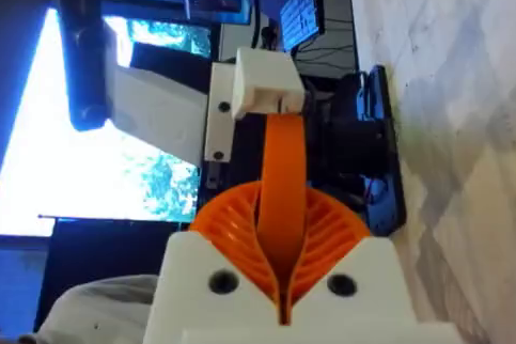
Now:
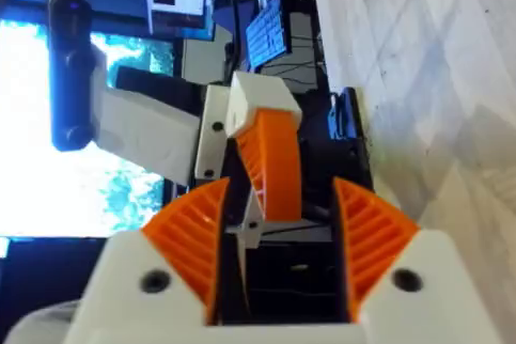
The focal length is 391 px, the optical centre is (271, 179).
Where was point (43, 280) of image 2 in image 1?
[84, 258]
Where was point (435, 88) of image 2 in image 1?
[469, 62]
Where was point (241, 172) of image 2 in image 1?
[258, 154]
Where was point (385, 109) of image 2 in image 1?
[415, 87]
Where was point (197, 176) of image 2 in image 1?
[206, 158]
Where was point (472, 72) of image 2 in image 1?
[511, 42]
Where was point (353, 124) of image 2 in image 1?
[381, 104]
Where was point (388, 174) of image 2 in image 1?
[415, 158]
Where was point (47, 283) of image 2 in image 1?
[88, 261]
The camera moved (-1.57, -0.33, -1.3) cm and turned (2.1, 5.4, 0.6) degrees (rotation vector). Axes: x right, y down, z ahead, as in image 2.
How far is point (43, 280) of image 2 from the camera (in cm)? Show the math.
Same point in image 1: (84, 258)
Lens distortion: small
Corrected for the turn = (84, 258) rotated by (-2.1, -5.4, -0.6) degrees = (36, 280)
Shift in x = 36 − 43 = -7 px, too small to triangulate
Depth ≈ 125.7 cm
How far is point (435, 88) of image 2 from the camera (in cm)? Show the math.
Same point in image 1: (469, 62)
Lens distortion: small
Corrected for the turn = (469, 62) rotated by (-2.1, -5.4, -0.6) degrees = (422, 80)
Shift in x = 422 − 435 = -13 px
Pixels from centre = 422 − 271 = 151 px
Depth = (focal length × move right − pixels from centre × move ahead) ÷ shift = (391 × (-1.57) − 151 × (-1.3)) ÷ (-13) = (-613.87 − (-196.3)) ÷ (-13) = -417.57 ÷ (-13) = 32.1 cm
